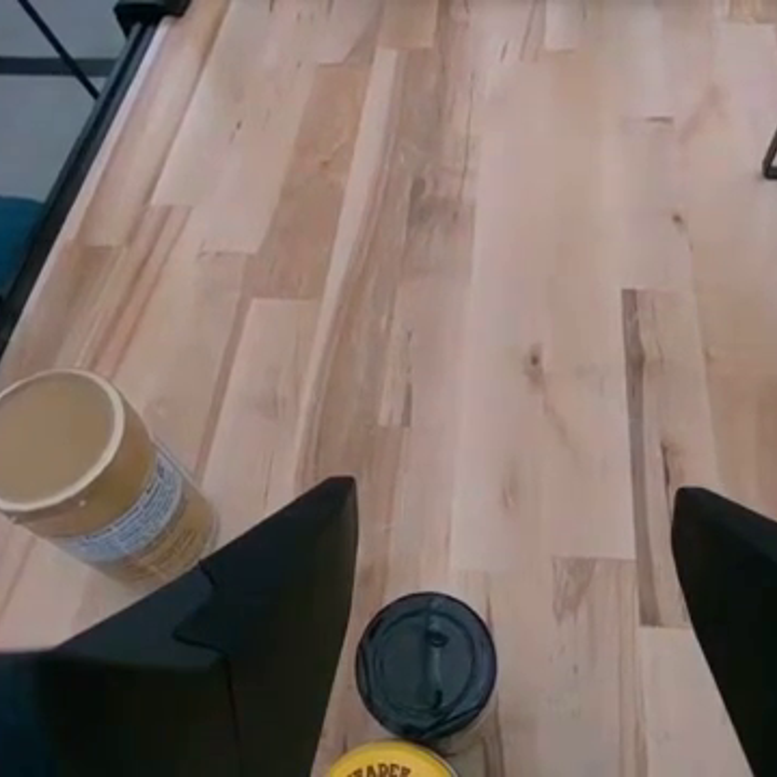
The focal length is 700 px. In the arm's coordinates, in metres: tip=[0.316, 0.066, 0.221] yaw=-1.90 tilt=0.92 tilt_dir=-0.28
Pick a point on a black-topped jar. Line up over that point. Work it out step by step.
Black-topped jar: at (424, 655)
Spot straight below the gripper: (509, 717)
Error right in the picture: about -0.028 m
Error up in the picture: about 0.004 m
Picture right, in the arm's axes = (cos(yaw), sin(yaw)) = (cos(-1.90), sin(-1.90)) = (-0.323, -0.946)
Picture up, in the arm's axes = (-sin(yaw), cos(yaw)) = (0.946, -0.323)
Move = error right * picture right + error up * picture up = -0.028 * (-0.323, -0.946) + 0.004 * (0.946, -0.323) = (0.013, 0.025) m
New position = tip + move = (0.316, 0.066) + (0.013, 0.025) = (0.329, 0.091) m
Length of the move = sqrt(0.013^2 + 0.025^2) = 0.028 m
Lined up already (within 0.02 m)? 0.028 >= 0.02, so no
